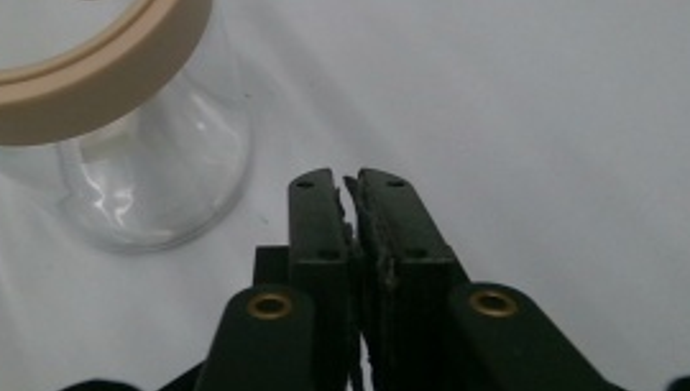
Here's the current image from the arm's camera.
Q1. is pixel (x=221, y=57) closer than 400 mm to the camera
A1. yes

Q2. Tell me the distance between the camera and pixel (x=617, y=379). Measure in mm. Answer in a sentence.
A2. The camera depth at pixel (x=617, y=379) is 170 mm.

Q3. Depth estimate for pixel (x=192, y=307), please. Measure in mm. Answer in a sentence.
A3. Measured from the camera, pixel (x=192, y=307) is 182 mm away.

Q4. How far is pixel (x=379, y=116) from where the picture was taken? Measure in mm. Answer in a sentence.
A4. The camera sees pixel (x=379, y=116) at a depth of 211 mm.

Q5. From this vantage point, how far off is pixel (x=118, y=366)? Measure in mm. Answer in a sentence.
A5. By my estimate, pixel (x=118, y=366) is 174 mm from the camera.

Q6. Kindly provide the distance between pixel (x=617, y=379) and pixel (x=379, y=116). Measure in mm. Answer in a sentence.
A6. The 3D distance between pixel (x=617, y=379) and pixel (x=379, y=116) comes to 114 mm.

